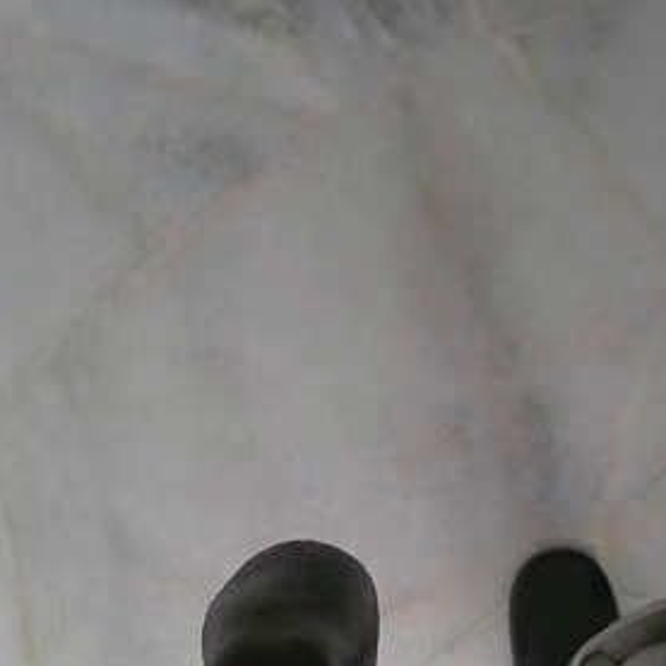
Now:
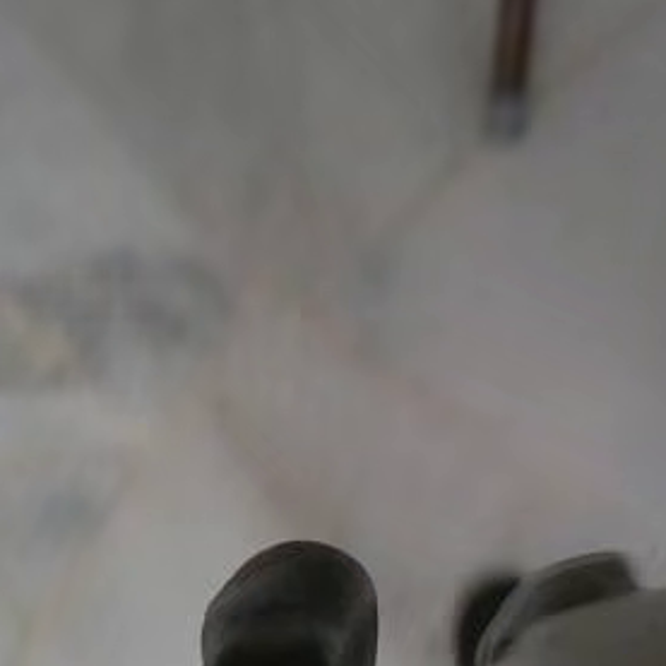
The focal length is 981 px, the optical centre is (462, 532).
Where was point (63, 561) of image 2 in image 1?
[201, 200]
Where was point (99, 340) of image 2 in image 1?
out of view
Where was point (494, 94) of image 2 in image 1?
out of view
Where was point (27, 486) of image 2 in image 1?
[192, 115]
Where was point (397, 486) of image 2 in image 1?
[549, 240]
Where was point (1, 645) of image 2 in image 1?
[111, 262]
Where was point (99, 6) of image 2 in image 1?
out of view
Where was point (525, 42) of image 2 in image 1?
out of view
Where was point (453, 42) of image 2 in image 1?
out of view
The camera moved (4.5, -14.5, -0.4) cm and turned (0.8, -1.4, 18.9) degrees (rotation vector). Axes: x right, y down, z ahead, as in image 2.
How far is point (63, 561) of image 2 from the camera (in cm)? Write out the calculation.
In image 1: (201, 200)
Lens distortion: small
With the camera's turn undone = (201, 200) rotated by (-0.8, 1.4, -18.9) degrees = (137, 315)
Shift in y = 315 - 561 = -246 px
Pixels from centre = 315 - 532 = -217 px
Depth = (focal length × move down - pixels from centre × move ahead) / shift = (981 × (-14.5) - (-217) × (-0.4)) / (-246) = (-14224.5 - 86.8) / (-246) = -14311.3 / (-246) = 58.2 cm
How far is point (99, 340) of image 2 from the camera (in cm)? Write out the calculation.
In image 1: out of view, so can't triangulate
Estimated depth ≈ 56.9 cm
